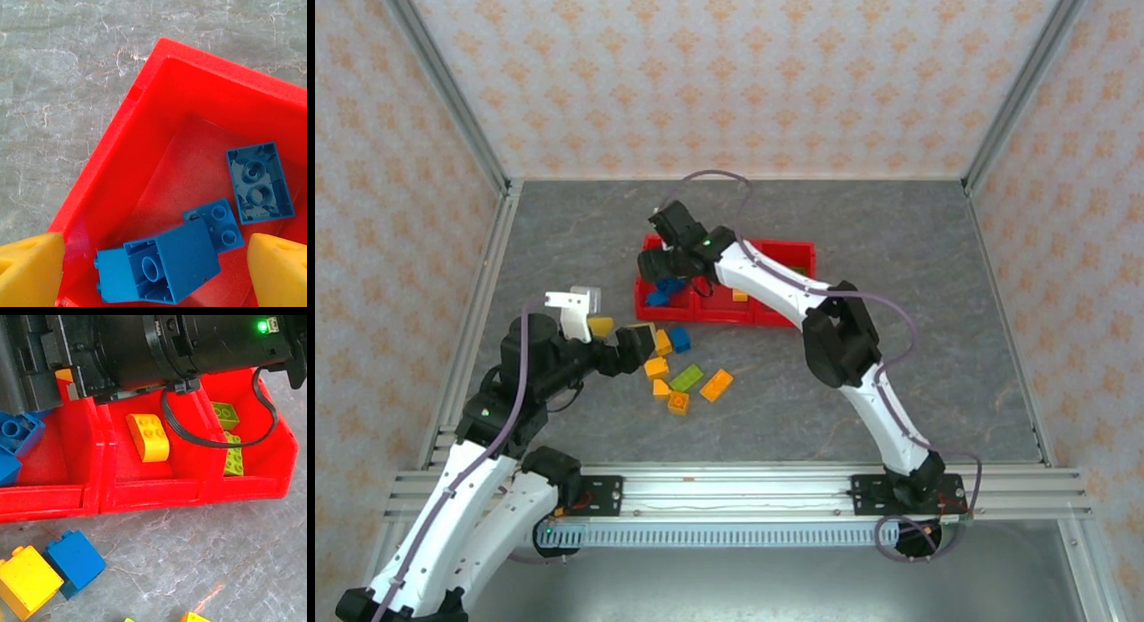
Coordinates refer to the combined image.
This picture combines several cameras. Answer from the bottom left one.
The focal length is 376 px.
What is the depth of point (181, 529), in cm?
39.8
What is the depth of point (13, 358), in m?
0.203
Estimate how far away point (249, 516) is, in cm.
45.5
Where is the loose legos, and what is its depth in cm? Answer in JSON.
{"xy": [75, 561], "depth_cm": 29.4}
